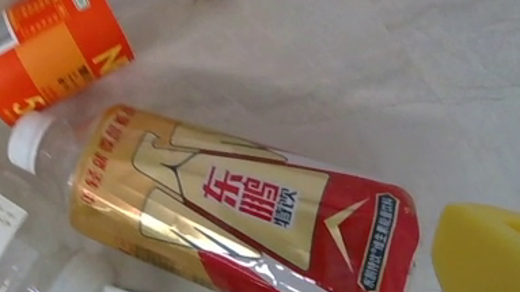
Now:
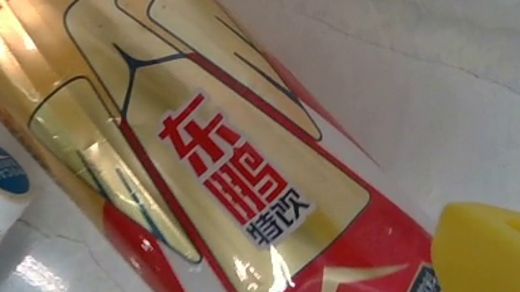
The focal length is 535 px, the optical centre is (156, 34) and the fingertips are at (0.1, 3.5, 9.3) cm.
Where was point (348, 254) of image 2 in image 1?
[332, 207]
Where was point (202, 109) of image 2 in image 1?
[217, 172]
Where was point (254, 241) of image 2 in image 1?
[281, 226]
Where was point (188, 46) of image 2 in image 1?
[196, 148]
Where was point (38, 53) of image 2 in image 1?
[128, 188]
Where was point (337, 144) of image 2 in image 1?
[300, 160]
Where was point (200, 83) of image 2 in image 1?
[210, 161]
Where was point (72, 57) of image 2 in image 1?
[145, 181]
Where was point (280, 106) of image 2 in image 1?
[255, 154]
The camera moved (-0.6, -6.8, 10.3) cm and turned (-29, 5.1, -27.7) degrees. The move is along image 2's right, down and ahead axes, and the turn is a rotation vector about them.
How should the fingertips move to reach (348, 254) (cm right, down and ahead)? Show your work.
In image 1: (332, 207)
Lens distortion: small
Without the rotation = (332, 207) rotated by (29, -5.1, 27.7) degrees = (243, -15)
Shift in y = -15 - 254 = -269 px
Pixels from centre = -15 - 34 = -49 px
Depth = (focal length * move down - pixels from centre * move ahead) / shift = (535 * (-6.8) - (-49) * 10.3) / (-269) = (-3638 - (-504.7)) / (-269) = -3133.3 / (-269) = 11.6 cm
Right of the camera = (x - centre x) * depth / focal length = (348 - 156) * 11.6 / 535 = 4.2 cm
Down from the camera = (y - centre y) * depth / focal length = (254 - 34) * 11.6 / 535 = 4.8 cm
Offset = (right, down, depth) - fingertips = (4.2, 4.8, 11.6) - (0.1, 3.5, 9.3) = (4.1, 1.3, 2.3) cm
If I closed now, would that point be between the fingertips? no
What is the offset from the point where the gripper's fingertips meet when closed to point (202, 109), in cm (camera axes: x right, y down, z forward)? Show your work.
In image 1: (217, 172)
Lens distortion: small
Without the rotation = (217, 172) rotated by (29, -5.1, 27.7) degrees = (165, -93)
Shift in y = -93 - 109 = -202 px
Pixels from centre = -93 - 34 = -127 px
Depth = (focal length * move down - pixels from centre * move ahead) / shift = (535 * (-6.8) - (-127) * 10.3) / (-202) = (-3638 - (-1308.1)) / (-202) = -2329.9 / (-202) = 11.5 cm
Right of the camera = (x - centre x) * depth / focal length = (202 - 156) * 11.5 / 535 = 1.0 cm
Down from the camera = (y - centre y) * depth / focal length = (109 - 34) * 11.5 / 535 = 1.6 cm
Offset = (right, down, depth) - fingertips = (1.0, 1.6, 11.5) - (0.1, 3.5, 9.3) = (0.9, -1.9, 2.2) cm
If I closed now, would that point be between the fingertips? no
